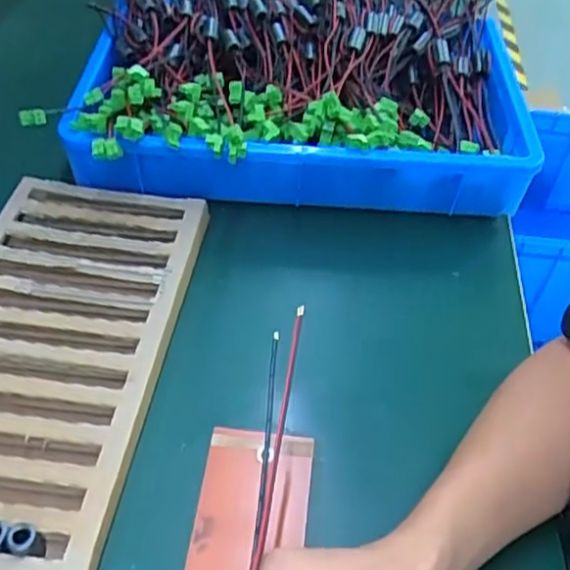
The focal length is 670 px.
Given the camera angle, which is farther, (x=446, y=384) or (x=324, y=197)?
(x=324, y=197)

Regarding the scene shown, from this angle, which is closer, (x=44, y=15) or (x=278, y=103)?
(x=278, y=103)

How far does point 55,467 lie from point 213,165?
28.5cm

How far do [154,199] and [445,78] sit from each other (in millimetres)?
333

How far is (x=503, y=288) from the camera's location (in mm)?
582

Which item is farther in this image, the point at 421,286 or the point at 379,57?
the point at 379,57

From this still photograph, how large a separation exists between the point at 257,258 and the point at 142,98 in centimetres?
16.7

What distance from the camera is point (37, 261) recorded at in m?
0.548

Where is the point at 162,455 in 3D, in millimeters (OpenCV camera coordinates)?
(-84, 117, 451)

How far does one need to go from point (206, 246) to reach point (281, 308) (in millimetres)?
94

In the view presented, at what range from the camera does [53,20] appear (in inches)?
29.38

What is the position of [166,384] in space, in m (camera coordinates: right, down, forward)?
(-0.088, 0.073, 0.488)

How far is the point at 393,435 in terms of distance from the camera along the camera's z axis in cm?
48.0

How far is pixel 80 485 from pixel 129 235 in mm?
235

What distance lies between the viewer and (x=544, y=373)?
445mm

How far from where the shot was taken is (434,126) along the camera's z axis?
685mm

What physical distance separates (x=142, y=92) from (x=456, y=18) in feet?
1.288

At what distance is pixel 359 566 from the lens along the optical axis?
13.23 inches

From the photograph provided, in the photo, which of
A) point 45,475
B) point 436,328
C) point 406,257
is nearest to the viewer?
point 45,475

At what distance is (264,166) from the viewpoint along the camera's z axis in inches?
22.75

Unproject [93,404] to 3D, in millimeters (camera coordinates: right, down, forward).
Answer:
(-135, 85, 465)

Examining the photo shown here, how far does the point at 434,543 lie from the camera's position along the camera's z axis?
0.361 m

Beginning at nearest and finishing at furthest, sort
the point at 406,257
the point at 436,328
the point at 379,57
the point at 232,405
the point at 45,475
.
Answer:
the point at 45,475, the point at 232,405, the point at 436,328, the point at 406,257, the point at 379,57
